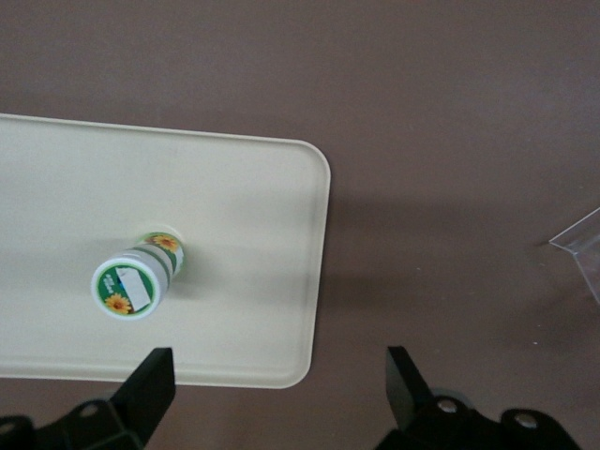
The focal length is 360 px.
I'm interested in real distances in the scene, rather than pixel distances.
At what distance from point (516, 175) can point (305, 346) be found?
0.933 feet

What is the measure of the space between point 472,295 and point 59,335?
0.447 m

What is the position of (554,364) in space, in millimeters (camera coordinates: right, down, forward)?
(297, 165, 425)

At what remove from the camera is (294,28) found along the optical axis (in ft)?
1.059

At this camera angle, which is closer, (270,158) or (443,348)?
(270,158)

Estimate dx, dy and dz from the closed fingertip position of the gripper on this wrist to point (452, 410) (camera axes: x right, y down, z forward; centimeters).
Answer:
(4.8, -0.5, -6.2)

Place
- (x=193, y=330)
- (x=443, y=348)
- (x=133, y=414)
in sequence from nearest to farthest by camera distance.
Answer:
(x=133, y=414), (x=193, y=330), (x=443, y=348)

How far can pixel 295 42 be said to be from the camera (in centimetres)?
32.6

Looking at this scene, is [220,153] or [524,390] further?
[524,390]

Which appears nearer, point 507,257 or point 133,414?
point 133,414

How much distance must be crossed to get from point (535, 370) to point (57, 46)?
604mm

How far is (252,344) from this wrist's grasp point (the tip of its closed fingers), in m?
0.255

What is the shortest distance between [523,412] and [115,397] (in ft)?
0.372

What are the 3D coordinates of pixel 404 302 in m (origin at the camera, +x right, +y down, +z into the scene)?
(0.109, 0.084, 0.394)

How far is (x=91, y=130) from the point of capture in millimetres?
332

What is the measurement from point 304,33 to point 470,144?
0.630 ft

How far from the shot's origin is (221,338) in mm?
390

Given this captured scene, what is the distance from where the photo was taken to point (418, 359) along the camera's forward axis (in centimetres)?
41.2

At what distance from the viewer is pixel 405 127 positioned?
349mm

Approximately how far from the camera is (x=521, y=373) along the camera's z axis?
425 mm

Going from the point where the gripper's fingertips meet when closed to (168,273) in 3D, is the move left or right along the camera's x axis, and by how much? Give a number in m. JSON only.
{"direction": "left", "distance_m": 0.106}

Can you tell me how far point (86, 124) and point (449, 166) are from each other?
1.141 feet

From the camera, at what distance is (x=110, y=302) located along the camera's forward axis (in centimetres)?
28.6

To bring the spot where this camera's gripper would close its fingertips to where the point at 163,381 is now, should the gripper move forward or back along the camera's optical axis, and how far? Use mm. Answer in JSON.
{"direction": "back", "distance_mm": 26}

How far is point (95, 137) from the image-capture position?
1.095ft

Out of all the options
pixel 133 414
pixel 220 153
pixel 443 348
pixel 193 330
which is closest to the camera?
pixel 133 414

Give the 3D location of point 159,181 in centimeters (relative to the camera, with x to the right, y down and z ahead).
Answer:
(-13.9, -4.3, 34.7)
